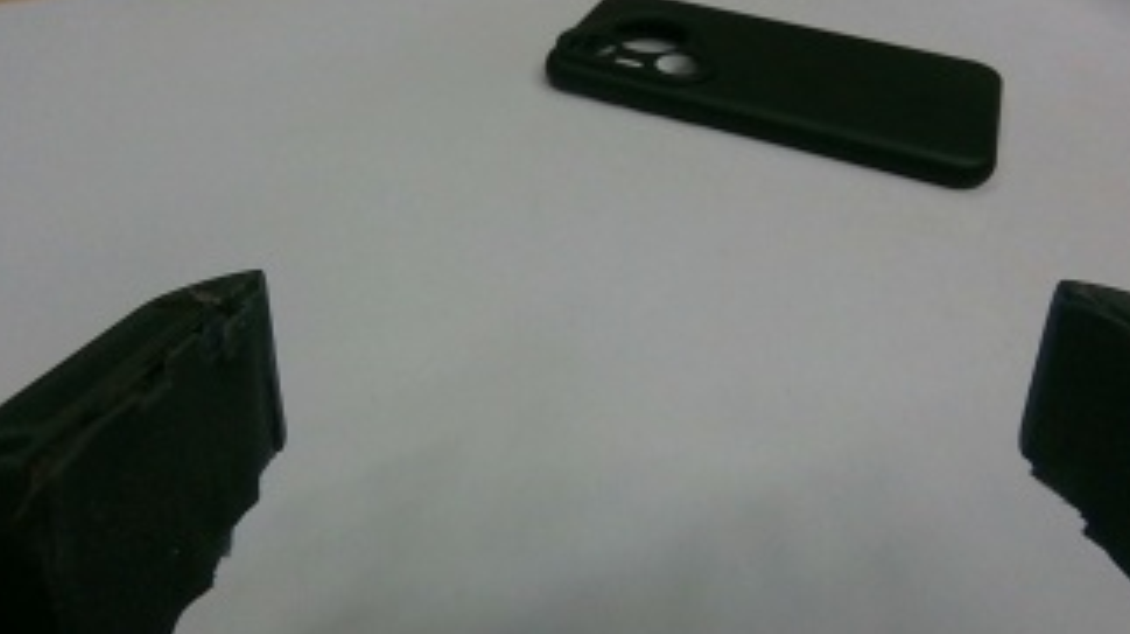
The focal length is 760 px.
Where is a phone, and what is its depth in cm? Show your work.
Pixel: (785, 78)
Edge pixels: (558, 39), (1000, 132)
Span in pixels = sqrt((1000 - 558)^2 + (132 - 39)^2) = 452 px
True span ≈ 16.4 cm
Distance from the camera = focal length * true span / span in pixels = 760 * 16.4 / 452 = 27.6 cm
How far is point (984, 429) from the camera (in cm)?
18.5
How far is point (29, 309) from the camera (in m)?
0.208
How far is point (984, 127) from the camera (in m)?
0.262
